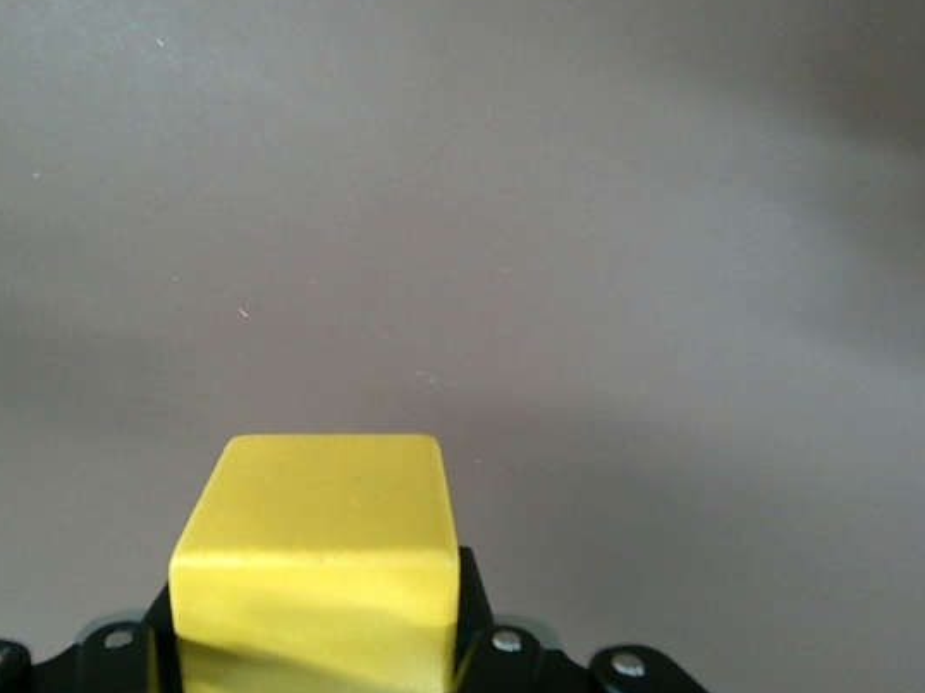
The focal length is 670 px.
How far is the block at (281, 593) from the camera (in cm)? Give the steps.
Actual size ~ 5.0 cm
Endpoints: (171, 593), (458, 593)
Size in the image = 458 - 171 = 287 px
Distance = focal length * actual size / size in the image = 670 * 5.0 / 287 = 11.7 cm
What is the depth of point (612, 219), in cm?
34.6
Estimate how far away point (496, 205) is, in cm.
34.7
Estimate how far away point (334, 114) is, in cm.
34.1
